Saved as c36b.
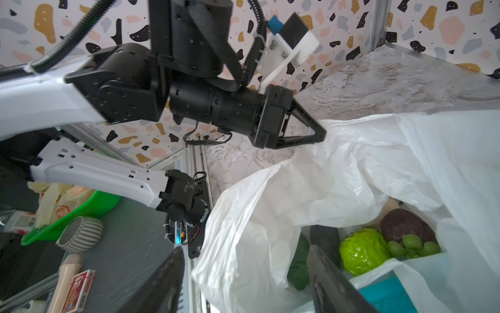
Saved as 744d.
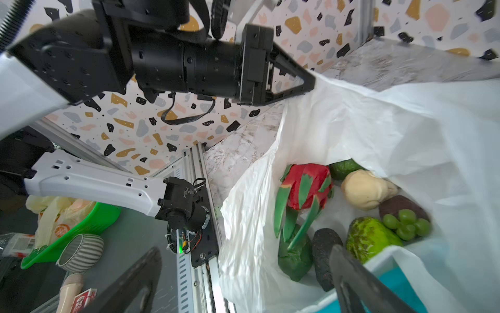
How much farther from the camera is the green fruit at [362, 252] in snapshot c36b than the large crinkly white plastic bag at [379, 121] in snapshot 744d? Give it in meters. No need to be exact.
0.05 meters
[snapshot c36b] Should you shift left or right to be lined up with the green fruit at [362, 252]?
Right
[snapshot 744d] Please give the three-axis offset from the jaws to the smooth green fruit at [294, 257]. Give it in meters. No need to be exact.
Right by 0.08 meters; down by 0.18 meters; forward by 0.12 meters
